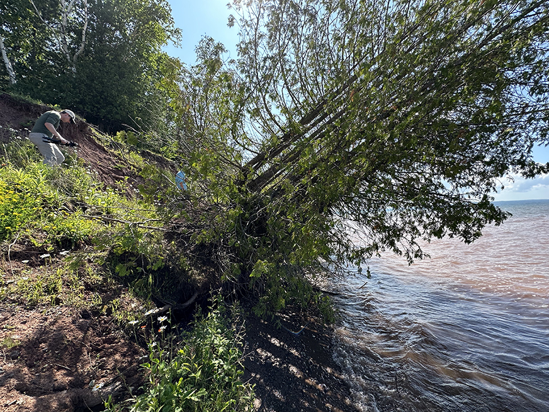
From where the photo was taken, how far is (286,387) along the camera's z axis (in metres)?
2.78

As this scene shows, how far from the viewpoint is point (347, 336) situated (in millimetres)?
4019

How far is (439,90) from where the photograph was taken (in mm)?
2631

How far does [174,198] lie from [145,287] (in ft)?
4.42

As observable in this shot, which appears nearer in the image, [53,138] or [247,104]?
[247,104]

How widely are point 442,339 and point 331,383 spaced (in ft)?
8.74

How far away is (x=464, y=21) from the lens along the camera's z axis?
8.97ft

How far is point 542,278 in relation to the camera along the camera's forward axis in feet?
22.8

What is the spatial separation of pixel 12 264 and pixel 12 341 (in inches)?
49.2

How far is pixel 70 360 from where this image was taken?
2154 mm

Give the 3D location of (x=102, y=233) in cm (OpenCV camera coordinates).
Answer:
(-239, 38, 319)

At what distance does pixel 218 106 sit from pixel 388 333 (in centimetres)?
492

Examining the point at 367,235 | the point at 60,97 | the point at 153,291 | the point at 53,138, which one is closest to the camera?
the point at 153,291

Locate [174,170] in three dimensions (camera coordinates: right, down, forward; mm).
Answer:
(-2075, -743, 4767)

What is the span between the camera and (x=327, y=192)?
2.82 metres

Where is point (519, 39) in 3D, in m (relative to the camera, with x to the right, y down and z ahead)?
(2.60, -1.77, 2.36)

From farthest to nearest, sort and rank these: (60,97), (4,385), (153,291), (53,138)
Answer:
(60,97), (53,138), (153,291), (4,385)

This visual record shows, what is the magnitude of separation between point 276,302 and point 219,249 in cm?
127

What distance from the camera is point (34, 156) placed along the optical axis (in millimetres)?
5367

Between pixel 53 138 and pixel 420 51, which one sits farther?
pixel 53 138

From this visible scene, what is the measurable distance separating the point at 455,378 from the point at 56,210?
6448 mm

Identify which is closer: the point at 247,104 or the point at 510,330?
the point at 247,104

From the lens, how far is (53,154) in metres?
5.60
